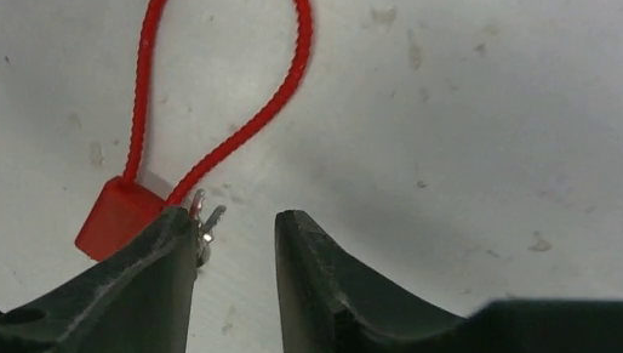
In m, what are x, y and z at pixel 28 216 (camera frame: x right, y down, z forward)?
(-0.132, 0.019, 0.231)

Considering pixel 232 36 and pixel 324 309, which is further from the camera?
pixel 232 36

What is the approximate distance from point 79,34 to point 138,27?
27 millimetres

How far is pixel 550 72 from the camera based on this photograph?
17.6 centimetres

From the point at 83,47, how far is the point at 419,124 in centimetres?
13.4

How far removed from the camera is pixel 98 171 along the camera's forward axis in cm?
21.7

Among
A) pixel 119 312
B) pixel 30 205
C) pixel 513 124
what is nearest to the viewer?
pixel 119 312

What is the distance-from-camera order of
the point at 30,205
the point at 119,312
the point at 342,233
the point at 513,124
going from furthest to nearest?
the point at 30,205, the point at 342,233, the point at 513,124, the point at 119,312

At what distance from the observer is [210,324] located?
0.758 ft

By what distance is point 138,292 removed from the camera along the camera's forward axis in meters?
0.086

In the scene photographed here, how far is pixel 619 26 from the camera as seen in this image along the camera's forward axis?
0.169m

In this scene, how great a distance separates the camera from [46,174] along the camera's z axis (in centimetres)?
22.2

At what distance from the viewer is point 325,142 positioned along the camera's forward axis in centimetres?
19.6

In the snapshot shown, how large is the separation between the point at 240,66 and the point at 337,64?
0.036m

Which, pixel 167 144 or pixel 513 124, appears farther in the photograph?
pixel 167 144

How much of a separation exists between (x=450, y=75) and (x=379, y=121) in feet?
0.091

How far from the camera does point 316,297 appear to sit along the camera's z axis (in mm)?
86

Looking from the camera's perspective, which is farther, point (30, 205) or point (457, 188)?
point (30, 205)

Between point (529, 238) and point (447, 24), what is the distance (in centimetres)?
7.9

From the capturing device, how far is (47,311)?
0.241ft

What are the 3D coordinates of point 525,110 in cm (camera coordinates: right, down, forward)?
(6.9, -2.2, 18.1)

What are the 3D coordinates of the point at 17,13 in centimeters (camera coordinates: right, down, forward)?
(-12.1, -6.7, 20.0)

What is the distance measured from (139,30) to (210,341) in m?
0.137
